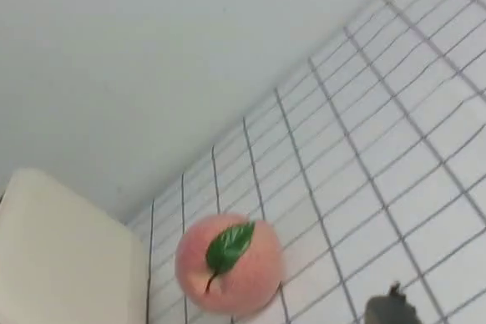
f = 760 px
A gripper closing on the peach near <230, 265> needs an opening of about 7 centimeters.
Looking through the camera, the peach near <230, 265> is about 49 centimeters away.
